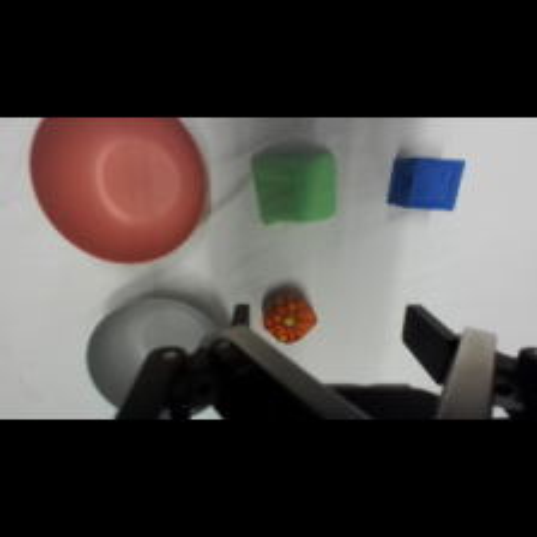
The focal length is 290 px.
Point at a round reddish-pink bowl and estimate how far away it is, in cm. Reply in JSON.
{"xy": [118, 188], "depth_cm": 34.8}
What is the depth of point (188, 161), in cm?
33.4
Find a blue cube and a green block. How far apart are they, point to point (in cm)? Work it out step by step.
Blue cube: at (415, 183), depth ~ 31.7 cm
Green block: at (298, 185), depth ~ 32.3 cm
Difference in the image plane ~ 12.8 cm
Depth difference = 32.3 - 31.7 = 0.6 cm
Distance = sqrt(difference in the image plane**2 + depth difference**2) = sqrt(12.8**2 + 0.6**2) = 12.8 cm
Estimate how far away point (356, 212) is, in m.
0.376
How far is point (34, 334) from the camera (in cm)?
39.8
